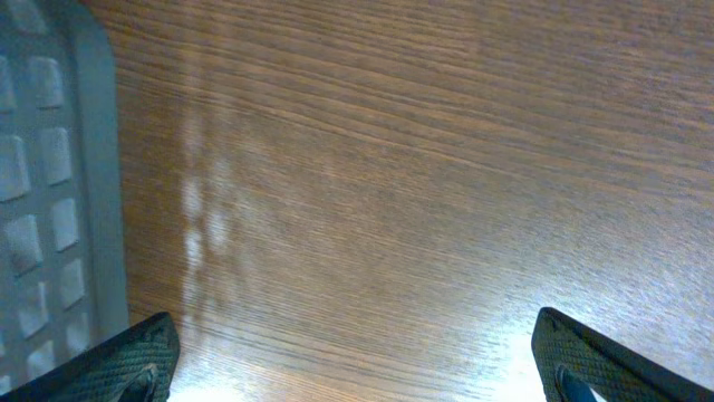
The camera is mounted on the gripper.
closer: the spot at (241, 154) or the spot at (199, 380): The spot at (241, 154)
closer: the spot at (349, 362) or the spot at (282, 150): The spot at (282, 150)
the spot at (438, 98) z distance from camera: 18.0 centimetres
lens-to-spot at (546, 297) distance: 20.2 centimetres
line length the spot at (241, 154) to the spot at (349, 362): 15.3 centimetres
